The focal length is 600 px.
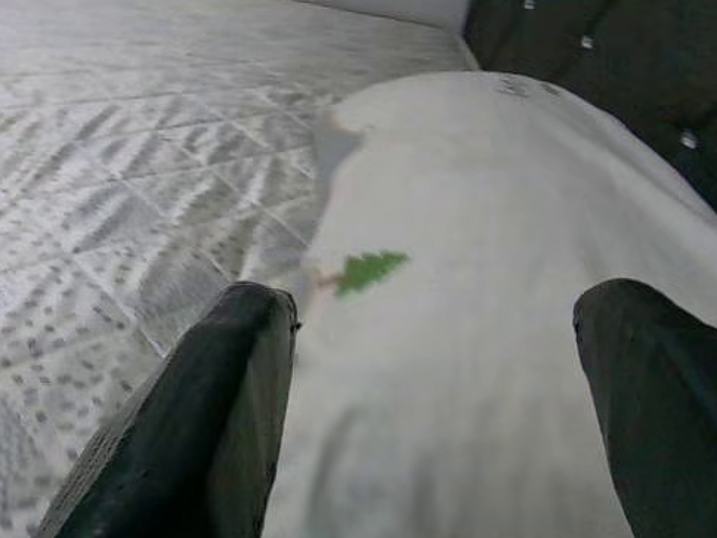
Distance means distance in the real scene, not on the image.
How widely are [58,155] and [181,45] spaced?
42.0 cm

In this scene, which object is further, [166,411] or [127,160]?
[127,160]

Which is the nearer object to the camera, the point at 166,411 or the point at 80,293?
the point at 166,411

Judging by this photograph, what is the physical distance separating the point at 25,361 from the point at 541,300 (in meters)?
0.339

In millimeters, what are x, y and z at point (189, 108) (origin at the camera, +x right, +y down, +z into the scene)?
(-217, -208, 796)

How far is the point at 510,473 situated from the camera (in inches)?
10.83

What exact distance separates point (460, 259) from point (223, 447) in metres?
0.290

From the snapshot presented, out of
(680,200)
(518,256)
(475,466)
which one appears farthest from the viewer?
(680,200)

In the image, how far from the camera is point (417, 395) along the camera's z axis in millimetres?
292

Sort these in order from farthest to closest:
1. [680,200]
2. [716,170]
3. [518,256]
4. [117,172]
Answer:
[117,172] → [716,170] → [680,200] → [518,256]

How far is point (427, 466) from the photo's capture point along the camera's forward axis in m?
0.281

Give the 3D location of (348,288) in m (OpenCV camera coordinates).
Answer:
(-0.005, 0.012, 0.360)

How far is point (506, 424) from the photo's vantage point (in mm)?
280

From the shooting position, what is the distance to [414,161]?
0.443m

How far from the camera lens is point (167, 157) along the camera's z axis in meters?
0.682

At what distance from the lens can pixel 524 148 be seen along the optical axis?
43.0 centimetres

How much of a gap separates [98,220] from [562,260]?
1.383ft

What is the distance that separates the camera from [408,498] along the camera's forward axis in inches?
11.07

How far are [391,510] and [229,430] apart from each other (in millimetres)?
237

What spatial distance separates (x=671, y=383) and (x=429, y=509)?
0.753ft

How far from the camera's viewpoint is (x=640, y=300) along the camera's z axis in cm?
8.8

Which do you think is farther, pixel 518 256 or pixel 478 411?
pixel 518 256

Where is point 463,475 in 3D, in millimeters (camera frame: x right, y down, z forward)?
(49, 95, 278)
